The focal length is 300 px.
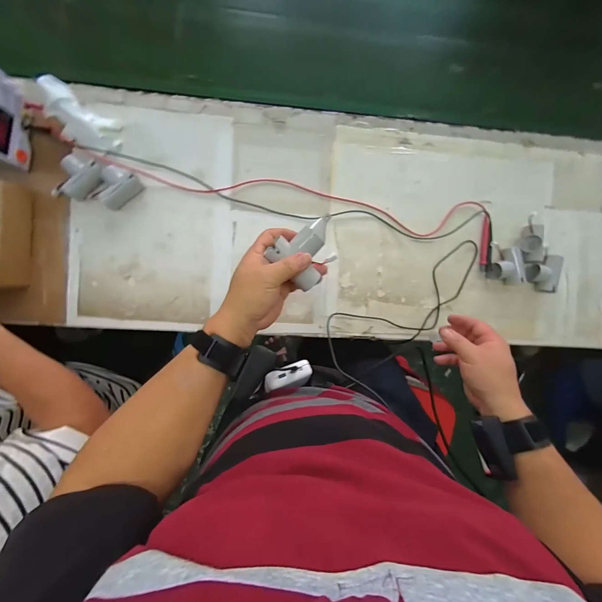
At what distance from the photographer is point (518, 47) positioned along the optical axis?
70.3 cm

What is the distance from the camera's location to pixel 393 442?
0.988 feet

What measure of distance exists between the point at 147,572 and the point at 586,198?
0.914 m

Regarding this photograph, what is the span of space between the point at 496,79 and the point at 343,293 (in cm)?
71.3

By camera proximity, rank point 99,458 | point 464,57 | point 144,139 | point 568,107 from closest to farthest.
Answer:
1. point 99,458
2. point 144,139
3. point 464,57
4. point 568,107

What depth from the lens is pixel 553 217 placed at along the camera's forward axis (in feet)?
2.027

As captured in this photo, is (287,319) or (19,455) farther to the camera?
(287,319)

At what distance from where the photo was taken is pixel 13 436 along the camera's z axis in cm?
43.9

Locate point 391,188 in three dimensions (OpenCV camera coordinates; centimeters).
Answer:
(18.4, -22.9, 60.1)

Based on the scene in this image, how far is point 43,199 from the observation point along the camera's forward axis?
537 millimetres

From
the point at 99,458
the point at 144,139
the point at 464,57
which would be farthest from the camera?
the point at 464,57

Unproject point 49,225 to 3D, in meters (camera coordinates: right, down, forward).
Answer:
(-0.465, -0.140, 0.549)

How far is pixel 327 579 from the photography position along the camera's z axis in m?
0.167

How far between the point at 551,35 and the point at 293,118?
24.32 inches

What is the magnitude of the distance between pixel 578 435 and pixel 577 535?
76.1 cm

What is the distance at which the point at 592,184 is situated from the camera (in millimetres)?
632

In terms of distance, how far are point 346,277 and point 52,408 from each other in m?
0.531

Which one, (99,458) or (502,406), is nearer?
(99,458)

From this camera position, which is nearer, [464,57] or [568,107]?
[464,57]

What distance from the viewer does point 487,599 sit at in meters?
0.159

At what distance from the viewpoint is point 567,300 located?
631 millimetres

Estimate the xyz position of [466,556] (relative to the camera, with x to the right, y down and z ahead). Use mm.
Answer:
(100, 155, 180)

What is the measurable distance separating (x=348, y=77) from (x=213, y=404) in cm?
69.3
